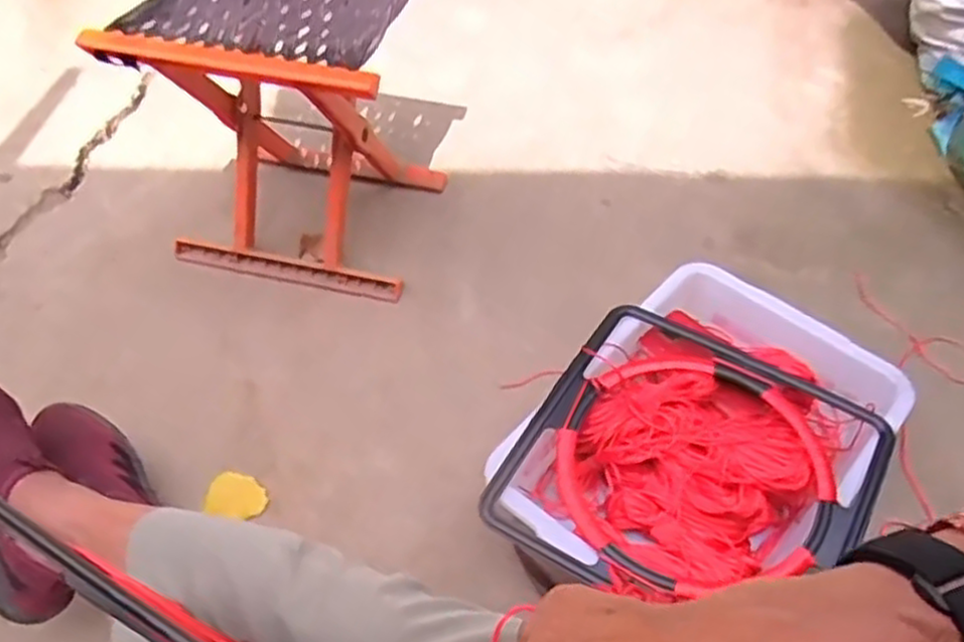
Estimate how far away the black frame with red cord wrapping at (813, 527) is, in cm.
76.2
